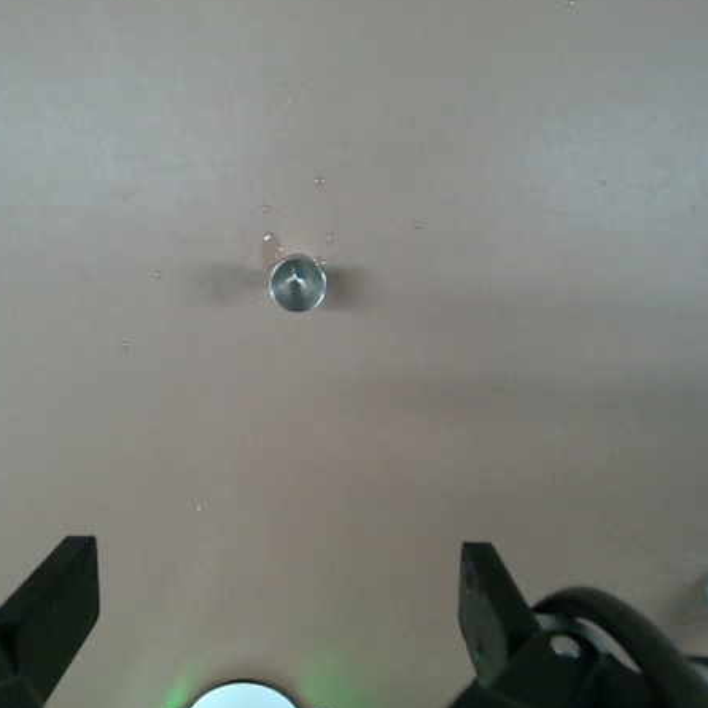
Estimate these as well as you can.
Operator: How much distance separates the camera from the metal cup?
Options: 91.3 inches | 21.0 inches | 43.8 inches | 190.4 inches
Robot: 21.0 inches
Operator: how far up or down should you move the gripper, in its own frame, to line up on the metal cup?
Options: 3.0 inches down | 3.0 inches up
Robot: 3.0 inches up
